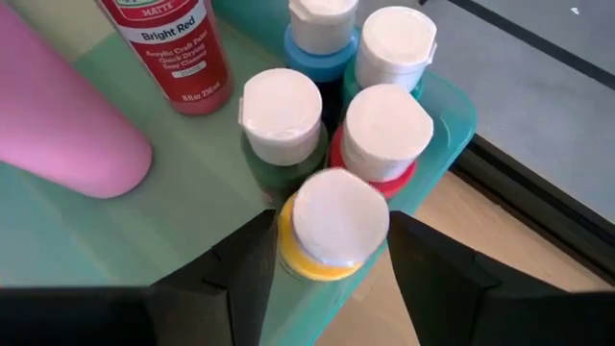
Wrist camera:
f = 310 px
- Someone behind the camera has a finger on the yellow paint bottle seen at [333, 215]. Should I tell them to slide it right or left to reach the pink bottle seen at [69, 139]? Answer in JSON.
- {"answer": "left"}
- If the pink bottle seen at [69, 139] rolls and bumps the yellow paint bottle seen at [333, 215], does the yellow paint bottle seen at [333, 215] get pushed right or left as the camera sees it? Answer in JSON.
- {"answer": "right"}
- Pulled directly away from the camera, would the yellow paint bottle seen at [333, 215] lead the way ahead of the pink bottle seen at [69, 139]? Answer in JSON.
- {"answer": "no"}
- Scanning this photo from top to bottom, which of the pink bottle seen at [69, 139] or the yellow paint bottle seen at [333, 215] do you reach last? Answer in JSON.
- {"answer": "the yellow paint bottle"}
